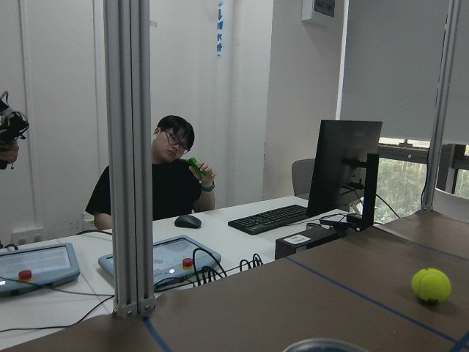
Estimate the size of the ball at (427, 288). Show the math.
Real size ≈ 6.7 cm
Edge pixels: (419, 298), (443, 273)
Size in the image = √((443 - 419)² + (298 - 273)²) = 35 px
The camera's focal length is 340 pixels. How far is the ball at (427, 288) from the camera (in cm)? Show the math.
Depth = focal length × real size / size in the image = 340 × 6.7 / 35 = 65.1 cm
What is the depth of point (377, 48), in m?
2.66
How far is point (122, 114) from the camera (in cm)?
51.7
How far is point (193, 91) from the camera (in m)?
2.74
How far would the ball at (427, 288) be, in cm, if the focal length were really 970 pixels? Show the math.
Depth = focal length × real size / size in the image = 970 × 6.7 / 35 = 185.7 cm
